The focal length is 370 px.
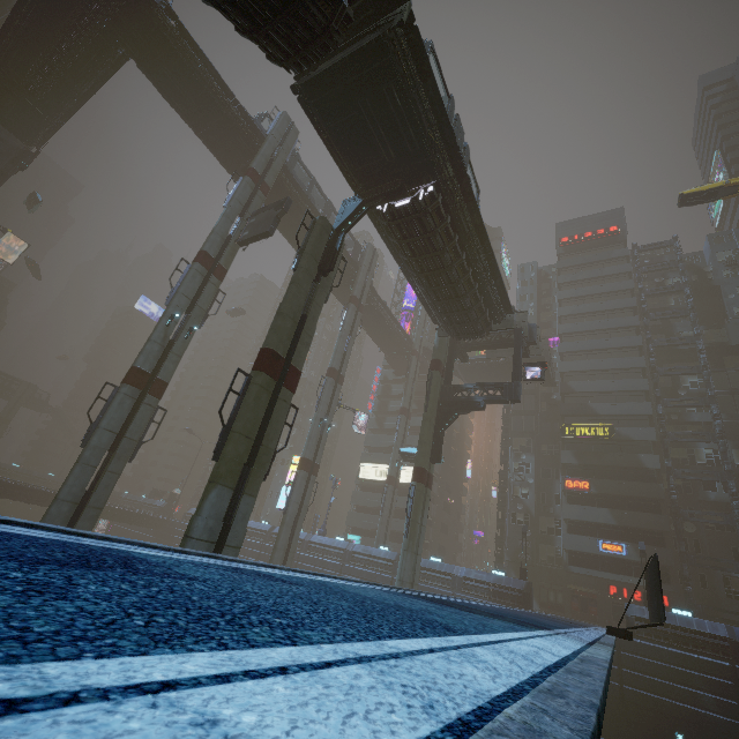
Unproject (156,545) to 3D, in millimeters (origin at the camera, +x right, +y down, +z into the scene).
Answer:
(-2669, 2206, 4629)

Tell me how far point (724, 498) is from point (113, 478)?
5161 cm

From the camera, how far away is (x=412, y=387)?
50.5 m

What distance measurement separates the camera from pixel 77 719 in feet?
2.38

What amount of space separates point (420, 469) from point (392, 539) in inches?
1163

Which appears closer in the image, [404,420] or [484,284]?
[484,284]

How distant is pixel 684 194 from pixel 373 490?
163 feet

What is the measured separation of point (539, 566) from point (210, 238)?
45.4 meters

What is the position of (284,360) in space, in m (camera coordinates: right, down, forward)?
(-3.57, -0.36, 15.55)

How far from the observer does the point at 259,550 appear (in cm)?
4488

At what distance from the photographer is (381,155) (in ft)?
56.9

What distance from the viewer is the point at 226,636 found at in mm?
1530

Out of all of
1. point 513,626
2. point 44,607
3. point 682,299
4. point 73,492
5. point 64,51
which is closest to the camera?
point 44,607

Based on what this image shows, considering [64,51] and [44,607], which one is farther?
[64,51]

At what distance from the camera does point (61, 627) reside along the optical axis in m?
1.18

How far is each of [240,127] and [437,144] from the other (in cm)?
2156

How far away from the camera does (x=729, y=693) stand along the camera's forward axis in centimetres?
2255

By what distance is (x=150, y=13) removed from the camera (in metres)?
24.8

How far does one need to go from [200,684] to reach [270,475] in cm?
7629

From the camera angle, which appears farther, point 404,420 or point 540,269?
point 540,269

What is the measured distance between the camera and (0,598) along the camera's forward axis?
51.6 inches

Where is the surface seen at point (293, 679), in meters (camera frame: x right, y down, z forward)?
(-0.25, 1.03, 1.23)

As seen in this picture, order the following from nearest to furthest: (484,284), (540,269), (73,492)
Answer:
(73,492)
(484,284)
(540,269)
